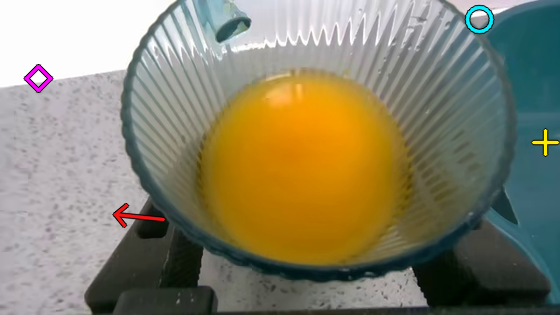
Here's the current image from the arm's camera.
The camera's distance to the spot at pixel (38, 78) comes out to 271 mm.
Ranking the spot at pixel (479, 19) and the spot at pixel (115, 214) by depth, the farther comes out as the spot at pixel (479, 19).
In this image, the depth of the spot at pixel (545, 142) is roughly 200 mm.
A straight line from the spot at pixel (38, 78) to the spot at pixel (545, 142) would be 434 mm long.
